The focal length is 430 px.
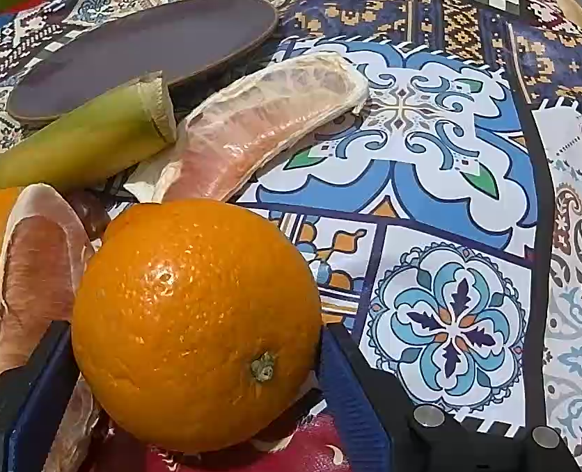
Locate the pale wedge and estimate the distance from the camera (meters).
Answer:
[269,118], 0.181 meters

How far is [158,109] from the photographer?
0.162 m

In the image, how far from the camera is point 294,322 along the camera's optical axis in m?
0.101

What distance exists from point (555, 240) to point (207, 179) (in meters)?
0.147

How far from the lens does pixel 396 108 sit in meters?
0.190

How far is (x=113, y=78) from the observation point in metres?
0.249

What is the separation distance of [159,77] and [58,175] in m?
0.064

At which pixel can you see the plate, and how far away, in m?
(150, 49), 0.269 m

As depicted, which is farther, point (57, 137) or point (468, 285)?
point (57, 137)

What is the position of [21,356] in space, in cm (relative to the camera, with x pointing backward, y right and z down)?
(-10.2, -7.5, 3.6)

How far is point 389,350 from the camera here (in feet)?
0.422

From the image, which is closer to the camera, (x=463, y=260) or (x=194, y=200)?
(x=194, y=200)

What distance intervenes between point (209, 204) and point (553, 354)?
0.422ft

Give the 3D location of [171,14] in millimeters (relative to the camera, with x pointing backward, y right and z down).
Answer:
(-296, -86, -174)

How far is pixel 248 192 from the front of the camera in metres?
0.172

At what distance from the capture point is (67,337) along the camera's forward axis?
0.315 feet

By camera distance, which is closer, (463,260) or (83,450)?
(83,450)

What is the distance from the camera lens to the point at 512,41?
23.0 centimetres

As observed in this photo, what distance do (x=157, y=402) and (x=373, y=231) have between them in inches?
3.72
